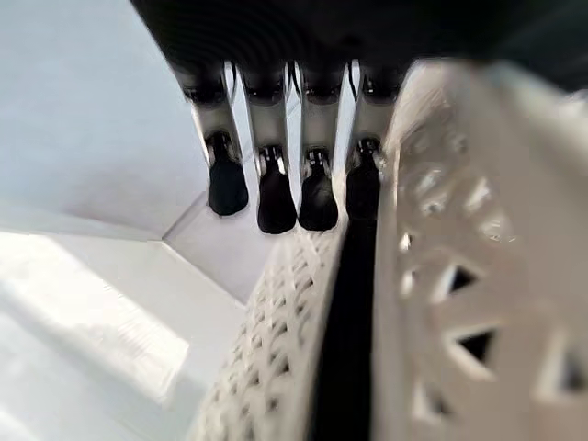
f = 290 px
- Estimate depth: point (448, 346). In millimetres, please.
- 76 mm
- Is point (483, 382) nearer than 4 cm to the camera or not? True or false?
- false
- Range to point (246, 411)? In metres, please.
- 0.126 m
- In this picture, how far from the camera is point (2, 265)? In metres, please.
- 0.237 m
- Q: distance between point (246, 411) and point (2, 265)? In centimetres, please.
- 25.6 cm
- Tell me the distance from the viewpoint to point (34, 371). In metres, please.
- 0.170 m
